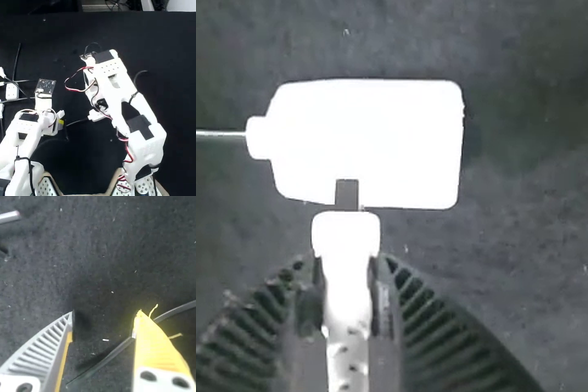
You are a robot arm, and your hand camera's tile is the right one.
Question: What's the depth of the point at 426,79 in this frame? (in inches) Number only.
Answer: 5.6

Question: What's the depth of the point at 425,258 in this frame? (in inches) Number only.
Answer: 7.3

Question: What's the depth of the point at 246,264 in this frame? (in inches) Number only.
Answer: 7.5

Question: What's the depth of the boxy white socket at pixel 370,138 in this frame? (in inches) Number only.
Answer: 5.3

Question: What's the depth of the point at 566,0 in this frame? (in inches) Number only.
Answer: 5.1

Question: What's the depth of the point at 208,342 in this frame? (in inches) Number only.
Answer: 3.9

